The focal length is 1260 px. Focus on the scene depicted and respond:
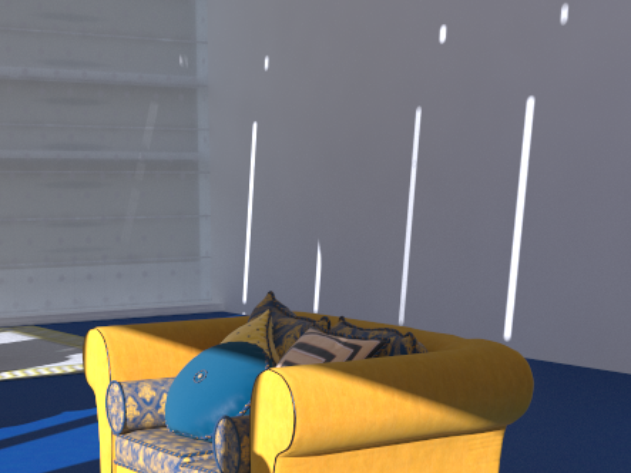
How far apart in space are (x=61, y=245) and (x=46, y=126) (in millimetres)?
1299

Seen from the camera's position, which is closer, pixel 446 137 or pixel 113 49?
pixel 446 137

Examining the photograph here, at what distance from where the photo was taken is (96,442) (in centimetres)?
716

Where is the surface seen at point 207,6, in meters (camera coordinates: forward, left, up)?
(14.89, 1.24, 2.66)

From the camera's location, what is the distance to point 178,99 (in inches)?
580

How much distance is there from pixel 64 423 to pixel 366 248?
5.04 metres

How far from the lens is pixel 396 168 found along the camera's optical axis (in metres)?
11.8

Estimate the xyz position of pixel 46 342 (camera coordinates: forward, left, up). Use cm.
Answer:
(1185, 246, -98)

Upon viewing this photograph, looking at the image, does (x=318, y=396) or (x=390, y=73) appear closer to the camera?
(x=318, y=396)

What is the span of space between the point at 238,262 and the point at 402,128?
11.3ft

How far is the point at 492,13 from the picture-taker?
34.8 ft

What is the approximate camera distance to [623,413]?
769cm

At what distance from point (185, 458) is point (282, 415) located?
88 centimetres

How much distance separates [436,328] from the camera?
11362 millimetres

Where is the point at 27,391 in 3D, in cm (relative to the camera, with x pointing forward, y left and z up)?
(907, 202, -109)

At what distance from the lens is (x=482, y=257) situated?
35.4 feet

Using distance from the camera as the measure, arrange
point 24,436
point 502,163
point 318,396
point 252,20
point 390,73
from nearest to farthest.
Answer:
point 318,396 → point 24,436 → point 502,163 → point 390,73 → point 252,20

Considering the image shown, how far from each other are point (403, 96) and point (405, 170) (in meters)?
0.68

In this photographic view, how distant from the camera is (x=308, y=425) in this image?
3942 mm

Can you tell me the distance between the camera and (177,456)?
4.71 meters

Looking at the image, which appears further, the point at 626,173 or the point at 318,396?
the point at 626,173

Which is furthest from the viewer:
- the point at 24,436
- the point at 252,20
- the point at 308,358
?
the point at 252,20

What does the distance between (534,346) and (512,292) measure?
0.52 meters
